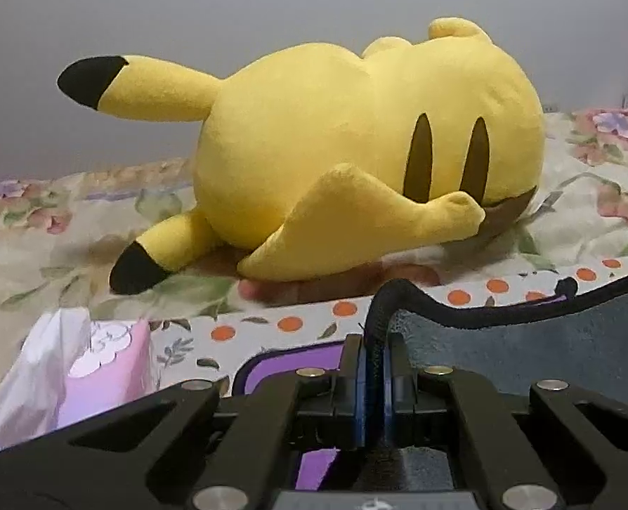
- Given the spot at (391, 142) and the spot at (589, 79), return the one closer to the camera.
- the spot at (391, 142)
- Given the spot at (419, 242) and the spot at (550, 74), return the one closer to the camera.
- the spot at (419, 242)
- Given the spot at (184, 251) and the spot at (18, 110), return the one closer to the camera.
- the spot at (184, 251)
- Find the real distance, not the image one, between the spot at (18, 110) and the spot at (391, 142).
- 1.41 meters
